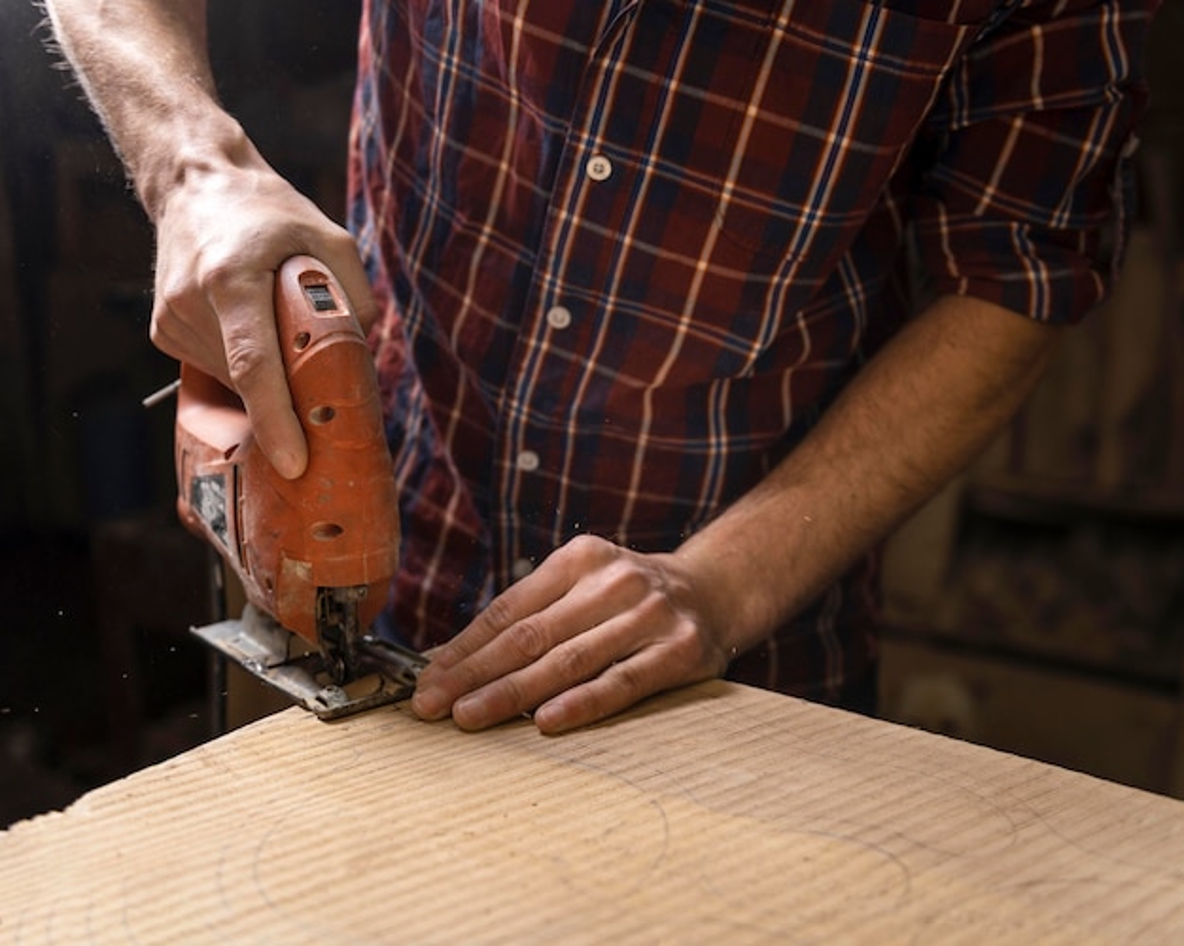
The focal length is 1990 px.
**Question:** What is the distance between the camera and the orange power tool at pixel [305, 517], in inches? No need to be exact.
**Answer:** Estimated at 34 inches.

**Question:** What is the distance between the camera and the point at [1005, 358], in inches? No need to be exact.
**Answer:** Estimated at 42 inches.

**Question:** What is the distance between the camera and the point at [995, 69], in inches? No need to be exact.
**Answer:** Estimated at 39 inches.

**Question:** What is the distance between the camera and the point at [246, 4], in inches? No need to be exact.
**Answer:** Estimated at 40 inches.

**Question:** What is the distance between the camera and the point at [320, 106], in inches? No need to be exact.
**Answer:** Estimated at 42 inches.

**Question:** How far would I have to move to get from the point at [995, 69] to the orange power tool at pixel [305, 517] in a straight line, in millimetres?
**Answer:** I get 417 millimetres.

